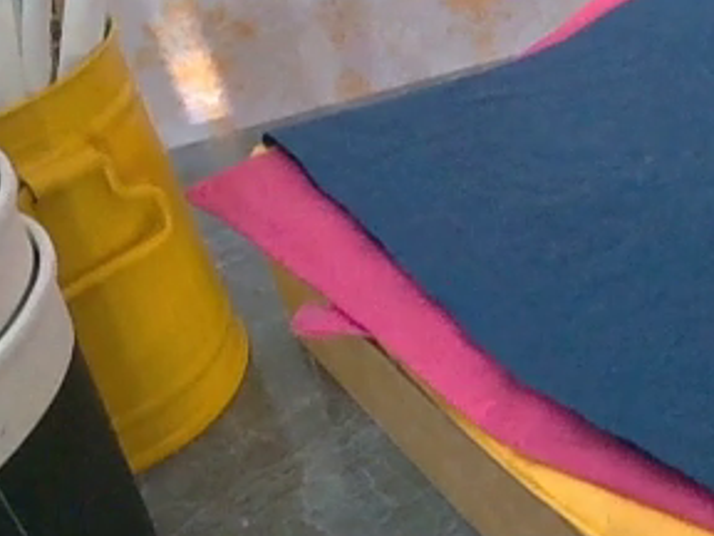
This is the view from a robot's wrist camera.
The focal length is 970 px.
**Question:** Which is closer to the camera if you compare the point at column 249, row 303 and the point at column 519, row 405? Format: JSON
**Answer:** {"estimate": "point at column 519, row 405"}

**Question:** I'd like to know how much farther the point at column 425, row 122 is than the point at column 588, row 338 from where the camera is. [centimeters] Format: JSON
**Answer:** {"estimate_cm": 8.9}

**Question:** Work out which of the point at column 630, row 241 and the point at column 479, row 23 is closer to the camera. Format: JSON
**Answer:** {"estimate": "point at column 630, row 241"}

**Question:** Would you say the point at column 38, row 73 lies more than 20 cm from where the camera is? Format: JSON
**Answer:** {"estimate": true}

**Question:** What's the spatial distance between the point at column 38, row 73 and the point at column 249, row 303, in centimeters? Format: JSON
**Answer:** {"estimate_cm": 13.6}

